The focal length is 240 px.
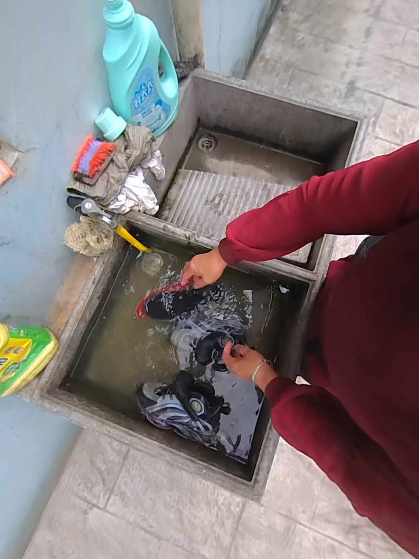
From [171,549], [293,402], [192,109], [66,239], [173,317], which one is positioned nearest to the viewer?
[293,402]

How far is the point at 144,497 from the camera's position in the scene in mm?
1089

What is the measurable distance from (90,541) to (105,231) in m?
1.35

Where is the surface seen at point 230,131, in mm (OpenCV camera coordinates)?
(71, -502, 830)

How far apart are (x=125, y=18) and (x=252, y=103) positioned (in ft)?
1.28

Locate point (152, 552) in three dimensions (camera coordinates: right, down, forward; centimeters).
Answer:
(-24.0, 116.0, 103.8)

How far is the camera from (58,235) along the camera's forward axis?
56.6 cm

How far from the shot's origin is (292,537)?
105.7cm

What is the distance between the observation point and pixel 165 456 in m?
0.51

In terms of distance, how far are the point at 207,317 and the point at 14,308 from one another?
1.427 ft

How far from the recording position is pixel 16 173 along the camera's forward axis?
420 millimetres

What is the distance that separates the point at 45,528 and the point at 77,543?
15.3 cm

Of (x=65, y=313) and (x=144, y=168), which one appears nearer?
(x=65, y=313)

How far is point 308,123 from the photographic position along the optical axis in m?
0.71

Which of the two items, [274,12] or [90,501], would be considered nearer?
[90,501]

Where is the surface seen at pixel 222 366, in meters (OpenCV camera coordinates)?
(0.032, 0.218, 0.612)

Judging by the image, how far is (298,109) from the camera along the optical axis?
684 millimetres

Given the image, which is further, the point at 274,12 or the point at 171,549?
the point at 274,12

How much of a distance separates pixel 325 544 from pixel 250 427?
100.5 cm

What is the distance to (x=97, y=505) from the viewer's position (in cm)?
107.3

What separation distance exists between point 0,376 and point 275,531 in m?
1.28

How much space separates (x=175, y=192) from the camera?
78.9 cm

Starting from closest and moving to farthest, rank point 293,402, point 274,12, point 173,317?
point 293,402 → point 173,317 → point 274,12
